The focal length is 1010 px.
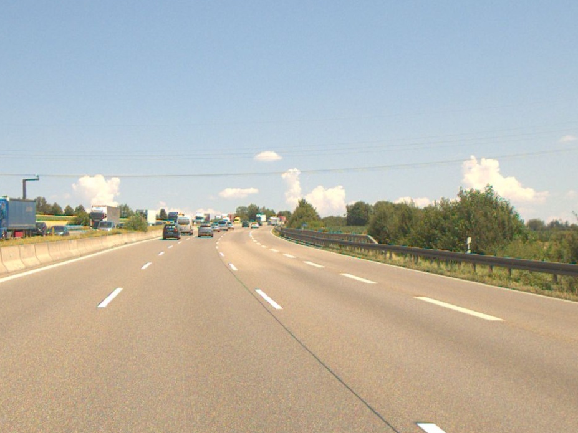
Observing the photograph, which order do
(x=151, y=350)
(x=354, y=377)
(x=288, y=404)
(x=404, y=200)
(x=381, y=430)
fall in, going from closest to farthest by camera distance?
(x=381, y=430), (x=288, y=404), (x=354, y=377), (x=151, y=350), (x=404, y=200)

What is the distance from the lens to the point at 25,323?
16.1m

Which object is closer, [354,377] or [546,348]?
[354,377]

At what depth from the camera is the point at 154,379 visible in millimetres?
10304

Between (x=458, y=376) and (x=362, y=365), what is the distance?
115 cm

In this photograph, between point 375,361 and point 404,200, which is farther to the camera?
point 404,200

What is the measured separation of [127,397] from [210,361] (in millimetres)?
2749

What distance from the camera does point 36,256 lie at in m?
39.0

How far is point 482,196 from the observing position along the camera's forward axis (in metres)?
52.3

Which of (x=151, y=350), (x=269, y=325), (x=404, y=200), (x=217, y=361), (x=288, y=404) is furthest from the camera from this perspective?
(x=404, y=200)

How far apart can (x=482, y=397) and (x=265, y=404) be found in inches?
85.9

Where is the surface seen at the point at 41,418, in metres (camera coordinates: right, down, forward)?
(-2.01, 1.57, 8.07)

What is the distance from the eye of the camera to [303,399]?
30.7 feet

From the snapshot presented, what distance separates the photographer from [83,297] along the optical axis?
2220 centimetres

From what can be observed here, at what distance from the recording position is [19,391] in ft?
30.7

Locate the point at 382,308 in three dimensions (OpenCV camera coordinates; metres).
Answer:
(1.91, 1.80, 20.91)

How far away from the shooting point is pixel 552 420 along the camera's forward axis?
8662 millimetres

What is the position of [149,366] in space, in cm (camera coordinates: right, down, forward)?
(-159, 164, 1140)

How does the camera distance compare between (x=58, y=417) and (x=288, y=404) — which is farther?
(x=288, y=404)

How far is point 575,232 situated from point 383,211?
39.8 meters

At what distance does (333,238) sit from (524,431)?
66.9 meters

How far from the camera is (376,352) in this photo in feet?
43.0

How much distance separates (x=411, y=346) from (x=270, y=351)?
85.6 inches
